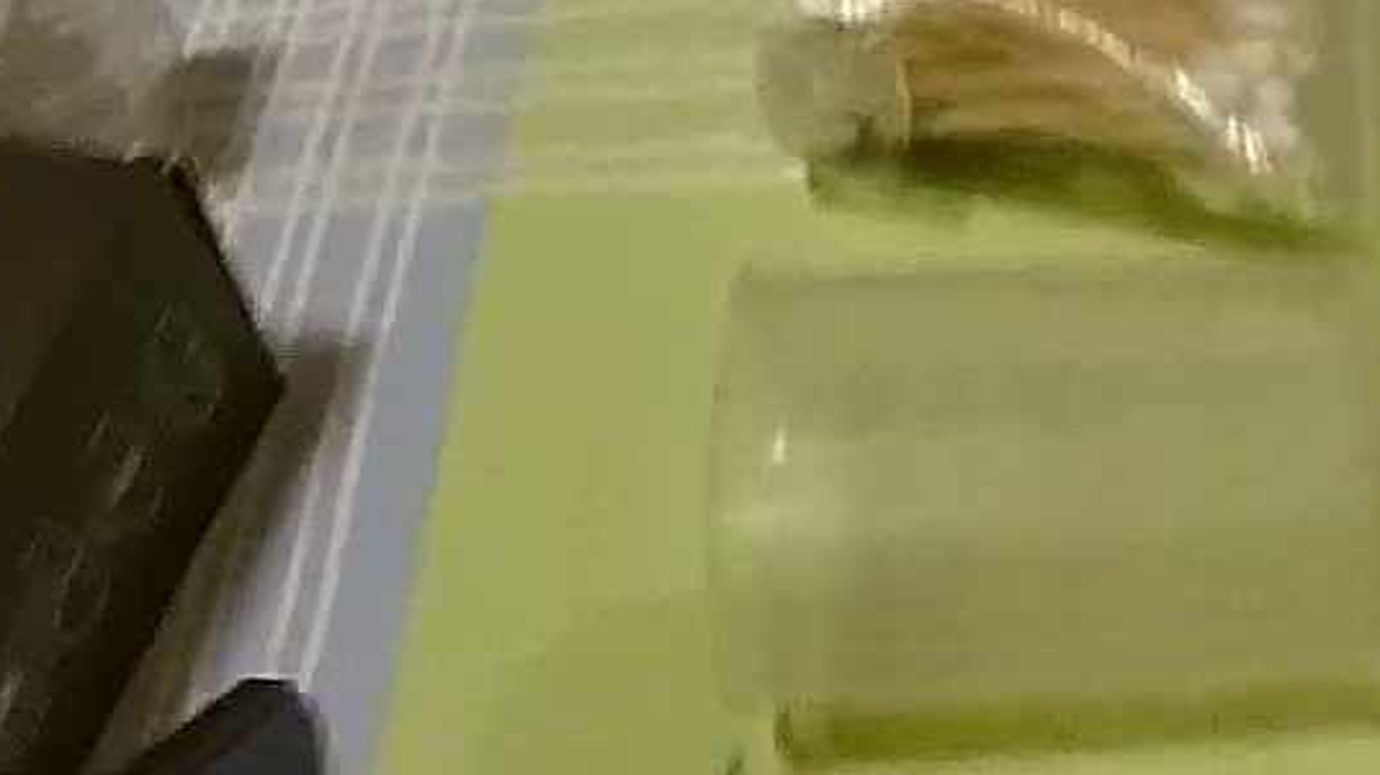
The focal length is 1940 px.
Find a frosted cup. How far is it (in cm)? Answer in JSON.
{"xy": [1059, 500], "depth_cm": 19.7}
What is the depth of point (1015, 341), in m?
0.211
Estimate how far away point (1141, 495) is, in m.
0.197
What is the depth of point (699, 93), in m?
0.275
